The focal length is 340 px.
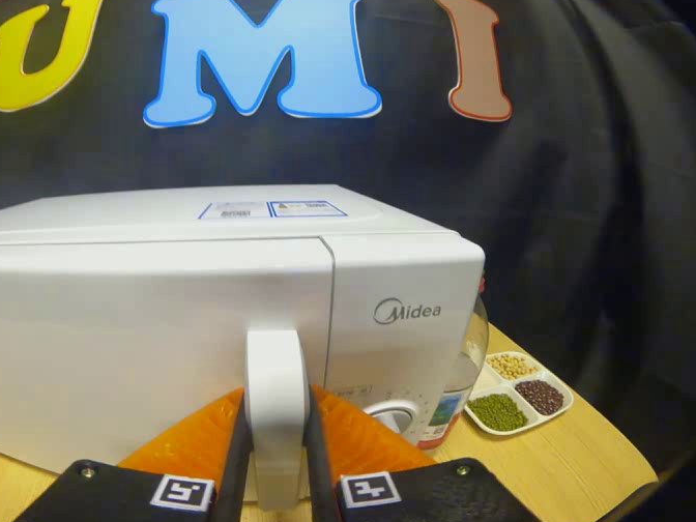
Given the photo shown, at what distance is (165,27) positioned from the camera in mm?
335

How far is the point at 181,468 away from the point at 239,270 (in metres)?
0.080

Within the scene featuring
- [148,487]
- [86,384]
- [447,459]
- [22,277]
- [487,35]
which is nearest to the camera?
[148,487]

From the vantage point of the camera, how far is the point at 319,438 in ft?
0.314

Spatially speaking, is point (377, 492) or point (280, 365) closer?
point (377, 492)

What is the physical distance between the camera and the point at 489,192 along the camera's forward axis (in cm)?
54.3

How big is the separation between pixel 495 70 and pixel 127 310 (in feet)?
2.121

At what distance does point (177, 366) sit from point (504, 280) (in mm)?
625

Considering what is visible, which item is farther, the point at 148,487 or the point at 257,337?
the point at 257,337

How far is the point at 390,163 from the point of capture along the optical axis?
1.596 feet

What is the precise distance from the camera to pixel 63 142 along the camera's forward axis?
359 millimetres

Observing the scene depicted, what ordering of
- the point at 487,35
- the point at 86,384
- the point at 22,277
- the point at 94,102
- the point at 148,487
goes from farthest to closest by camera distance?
1. the point at 487,35
2. the point at 94,102
3. the point at 86,384
4. the point at 22,277
5. the point at 148,487

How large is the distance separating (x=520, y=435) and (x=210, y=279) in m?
0.366

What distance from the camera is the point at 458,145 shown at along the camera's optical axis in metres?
0.501

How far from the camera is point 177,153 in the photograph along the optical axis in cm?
41.1

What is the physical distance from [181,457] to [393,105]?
0.514m

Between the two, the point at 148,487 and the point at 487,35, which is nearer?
the point at 148,487

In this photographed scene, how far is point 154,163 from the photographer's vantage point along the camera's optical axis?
408 mm

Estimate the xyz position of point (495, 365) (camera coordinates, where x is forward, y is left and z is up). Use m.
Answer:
(0.407, -0.204, -0.156)

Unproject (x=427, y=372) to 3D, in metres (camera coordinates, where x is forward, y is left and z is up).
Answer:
(0.165, -0.043, -0.065)

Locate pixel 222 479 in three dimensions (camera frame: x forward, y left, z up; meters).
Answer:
(0.069, 0.030, -0.069)

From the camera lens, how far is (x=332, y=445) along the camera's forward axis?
3.65 inches

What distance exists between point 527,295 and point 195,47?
0.774 m
